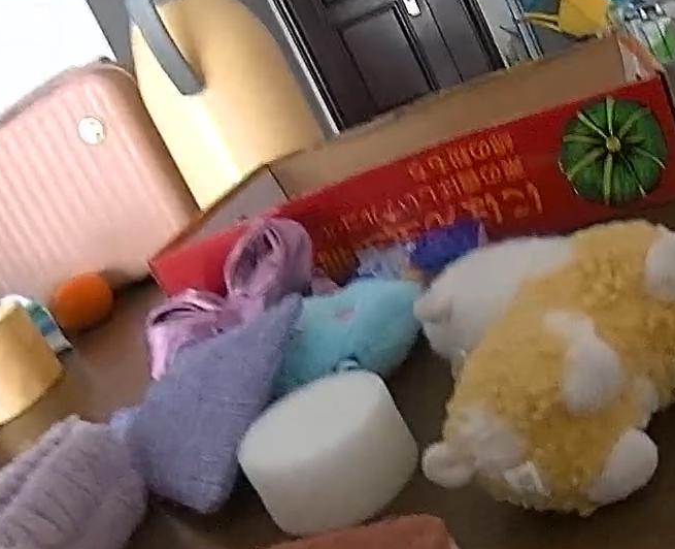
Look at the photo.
Q: Along the viewing direction, how far away is the surface at (639, 304)? Answer in cm.
A: about 21.0 centimetres
Q: Guess how far the surface at (32, 248) is from the lens. Answer in cm.
A: about 81.4 centimetres
Q: Estimate depth: the surface at (588, 143). Answer in cm.
A: about 38.5 centimetres
Q: How long would a straight line from the surface at (32, 248) to the surface at (639, 304) be? Answer in cm.
A: about 74.0 centimetres
Q: What is the direct line distance between the surface at (588, 143) and the surface at (359, 185)? Answer in cm.
A: about 12.8 centimetres
Q: i need the depth for the surface at (359, 185)
Answer in cm.
A: about 43.1 centimetres
Q: How much greater is the camera distance to the surface at (596, 17) than to the surface at (566, 227)? Answer in cm.
A: about 211.8 centimetres
